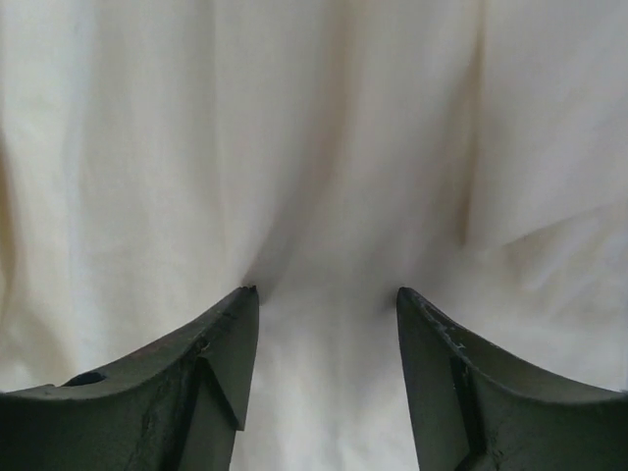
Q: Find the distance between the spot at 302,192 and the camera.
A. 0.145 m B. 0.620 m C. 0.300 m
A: A
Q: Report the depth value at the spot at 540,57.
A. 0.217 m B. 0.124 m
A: B
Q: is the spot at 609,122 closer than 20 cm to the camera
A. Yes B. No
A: A
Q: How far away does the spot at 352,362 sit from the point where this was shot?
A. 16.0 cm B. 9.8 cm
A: A
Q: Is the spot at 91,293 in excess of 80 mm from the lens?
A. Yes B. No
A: A
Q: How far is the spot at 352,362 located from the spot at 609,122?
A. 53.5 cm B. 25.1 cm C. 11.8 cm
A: C
